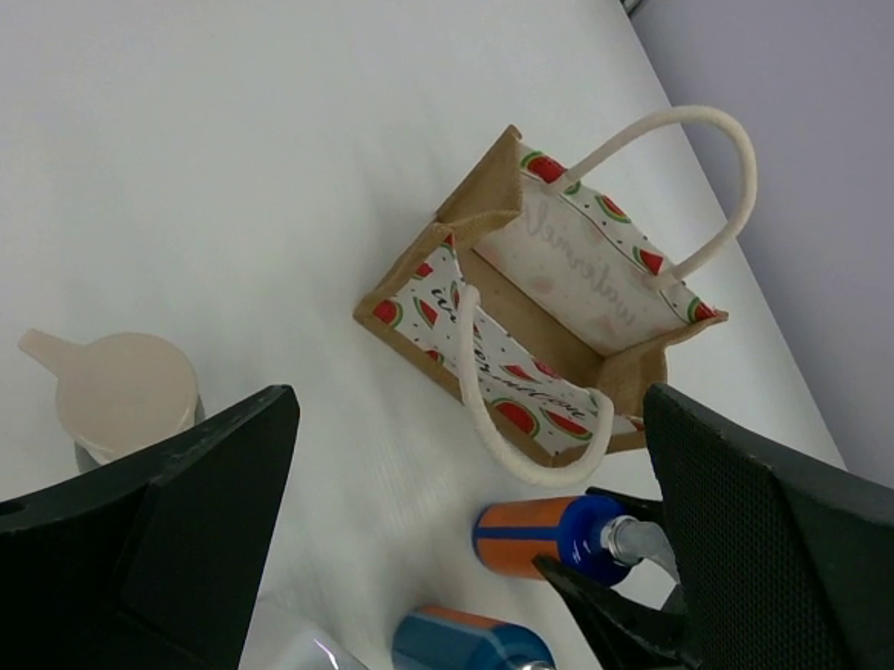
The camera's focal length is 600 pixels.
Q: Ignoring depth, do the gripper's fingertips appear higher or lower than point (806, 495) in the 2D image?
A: Higher
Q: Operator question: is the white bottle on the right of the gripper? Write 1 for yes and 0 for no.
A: 0
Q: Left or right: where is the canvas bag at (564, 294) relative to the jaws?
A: Right
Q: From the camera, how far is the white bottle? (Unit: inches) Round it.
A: 10 in
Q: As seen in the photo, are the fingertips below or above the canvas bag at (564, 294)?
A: Below
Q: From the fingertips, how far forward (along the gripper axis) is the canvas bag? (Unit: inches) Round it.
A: 11 in
